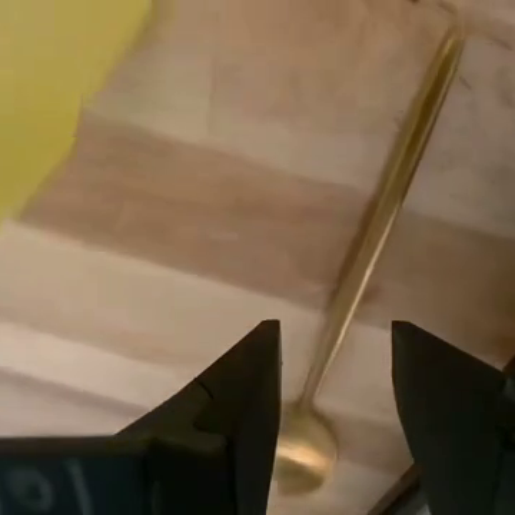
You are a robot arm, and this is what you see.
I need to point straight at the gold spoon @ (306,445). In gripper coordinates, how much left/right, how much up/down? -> left by 0.7cm, down by 8.1cm
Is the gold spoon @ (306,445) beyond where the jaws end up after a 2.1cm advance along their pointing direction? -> yep
